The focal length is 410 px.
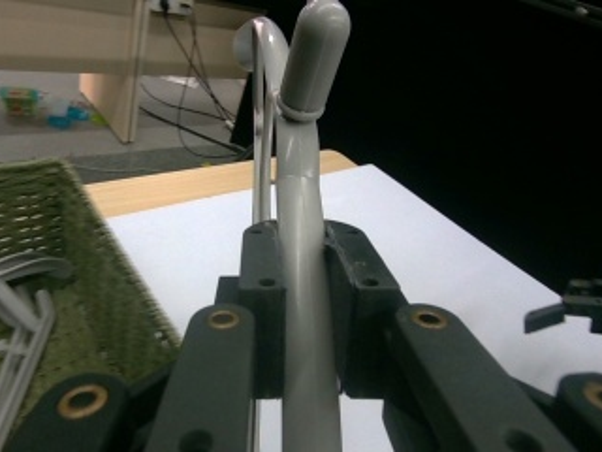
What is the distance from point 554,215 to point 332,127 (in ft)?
2.449

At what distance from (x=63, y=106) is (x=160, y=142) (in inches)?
18.96

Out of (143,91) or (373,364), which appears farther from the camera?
(143,91)

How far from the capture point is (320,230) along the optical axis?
0.358 feet

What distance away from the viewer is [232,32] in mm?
1742

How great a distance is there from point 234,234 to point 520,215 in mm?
874

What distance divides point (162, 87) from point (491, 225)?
195.6cm

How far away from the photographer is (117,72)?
5.183 feet

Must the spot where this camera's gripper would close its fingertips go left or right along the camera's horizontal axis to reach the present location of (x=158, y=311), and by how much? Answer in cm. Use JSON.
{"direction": "left", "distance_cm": 8.6}

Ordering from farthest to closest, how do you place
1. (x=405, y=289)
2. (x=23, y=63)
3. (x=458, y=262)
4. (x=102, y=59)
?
(x=102, y=59), (x=23, y=63), (x=458, y=262), (x=405, y=289)

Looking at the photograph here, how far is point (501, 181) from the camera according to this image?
1.113 metres

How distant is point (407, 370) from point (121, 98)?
1.897 metres

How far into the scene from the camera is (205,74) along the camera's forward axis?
1.797 meters

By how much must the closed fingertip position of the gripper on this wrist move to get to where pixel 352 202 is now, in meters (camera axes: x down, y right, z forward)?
(-0.046, 0.082, 0.560)

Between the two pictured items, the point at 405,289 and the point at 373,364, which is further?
the point at 405,289

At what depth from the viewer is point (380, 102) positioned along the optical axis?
4.343 feet

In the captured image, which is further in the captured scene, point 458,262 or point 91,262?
point 458,262

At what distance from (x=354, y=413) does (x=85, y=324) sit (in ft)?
0.826

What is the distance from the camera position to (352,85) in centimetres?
138.7

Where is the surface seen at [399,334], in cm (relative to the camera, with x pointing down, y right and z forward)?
(1.8, 1.6, 7.0)

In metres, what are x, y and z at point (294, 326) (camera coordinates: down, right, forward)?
(0.022, -0.002, 0.089)

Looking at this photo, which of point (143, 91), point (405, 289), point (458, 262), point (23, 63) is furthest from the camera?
point (143, 91)

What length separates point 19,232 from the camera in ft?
1.085

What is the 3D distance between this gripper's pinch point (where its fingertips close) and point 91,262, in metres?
0.261

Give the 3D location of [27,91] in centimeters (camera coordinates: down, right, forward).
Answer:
(-59.6, -120.9, 170.0)

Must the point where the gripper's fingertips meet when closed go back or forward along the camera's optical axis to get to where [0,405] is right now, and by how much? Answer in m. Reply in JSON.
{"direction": "forward", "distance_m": 0.152}

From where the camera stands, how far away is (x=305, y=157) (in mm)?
128
